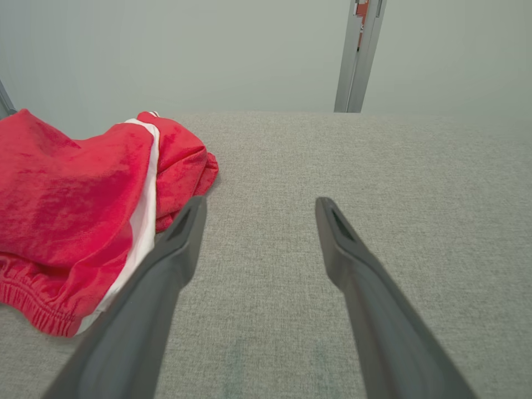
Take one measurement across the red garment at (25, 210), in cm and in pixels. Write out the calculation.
True span ≈ 13.1 cm
Opposite edges: (25, 110), (25, 316)
Span in pixels = 316 - 110 = 206 px
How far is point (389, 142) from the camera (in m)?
0.328
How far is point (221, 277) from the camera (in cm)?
19.4
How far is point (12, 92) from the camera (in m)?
0.790
